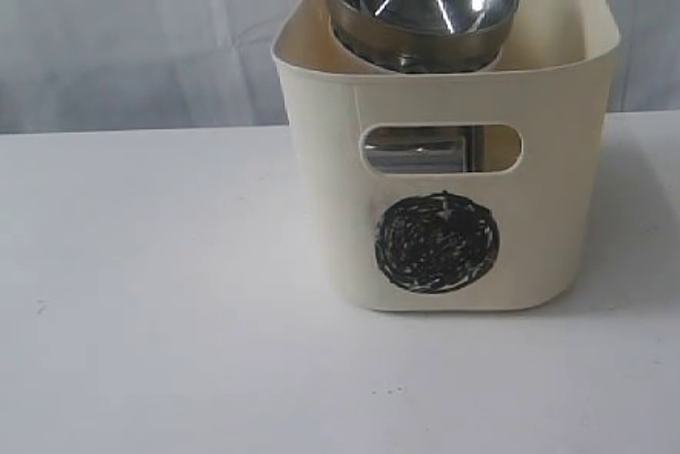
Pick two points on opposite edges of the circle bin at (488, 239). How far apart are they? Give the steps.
Actual span ≈ 15.7 cm
Opposite edges: (297, 155), (597, 155)
Span in the image = 597 - 297 = 300 px
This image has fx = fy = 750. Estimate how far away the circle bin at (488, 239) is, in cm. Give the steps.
Distance = focal length · actual span / span in the image = 750 · 15.7 / 300 = 39.2 cm
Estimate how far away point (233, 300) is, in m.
0.465
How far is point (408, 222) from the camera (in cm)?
40.0
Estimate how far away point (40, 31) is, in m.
0.714
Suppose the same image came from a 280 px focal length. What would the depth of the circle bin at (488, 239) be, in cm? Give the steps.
Distance = focal length · actual span / span in the image = 280 · 15.7 / 300 = 14.7 cm
